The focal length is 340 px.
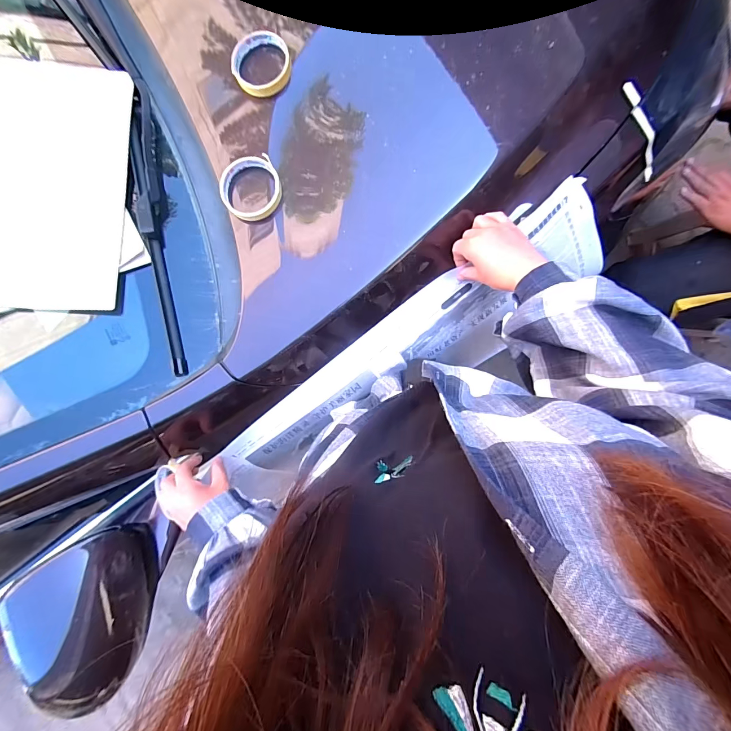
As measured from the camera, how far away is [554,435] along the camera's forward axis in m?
0.240

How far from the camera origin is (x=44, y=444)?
18.01 inches

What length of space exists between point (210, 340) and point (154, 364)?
0.274ft

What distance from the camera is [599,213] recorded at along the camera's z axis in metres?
0.559

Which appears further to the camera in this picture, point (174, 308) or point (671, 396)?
point (174, 308)

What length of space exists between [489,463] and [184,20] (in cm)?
171.4

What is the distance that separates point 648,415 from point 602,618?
21.4cm

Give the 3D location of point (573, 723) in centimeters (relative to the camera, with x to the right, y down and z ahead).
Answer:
(7.0, 12.1, 11.5)

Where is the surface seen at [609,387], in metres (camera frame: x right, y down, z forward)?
(0.238, 0.022, 0.333)

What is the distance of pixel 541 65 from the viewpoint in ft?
1.597

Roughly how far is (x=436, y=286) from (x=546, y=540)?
0.426m

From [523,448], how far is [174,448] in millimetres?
523

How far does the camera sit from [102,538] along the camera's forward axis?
0.522m

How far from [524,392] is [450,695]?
336mm

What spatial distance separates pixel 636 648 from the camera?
12.2 cm

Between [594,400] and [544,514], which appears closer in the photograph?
[544,514]

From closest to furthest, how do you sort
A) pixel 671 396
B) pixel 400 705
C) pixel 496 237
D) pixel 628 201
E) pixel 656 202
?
pixel 400 705
pixel 671 396
pixel 496 237
pixel 628 201
pixel 656 202

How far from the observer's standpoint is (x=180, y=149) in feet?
1.827

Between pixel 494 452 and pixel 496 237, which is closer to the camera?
pixel 494 452

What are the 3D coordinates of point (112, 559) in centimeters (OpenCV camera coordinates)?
(-39.5, 30.4, 53.5)

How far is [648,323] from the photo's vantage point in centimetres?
36.1

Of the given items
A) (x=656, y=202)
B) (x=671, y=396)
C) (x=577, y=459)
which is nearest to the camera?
(x=577, y=459)

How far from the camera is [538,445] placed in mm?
218
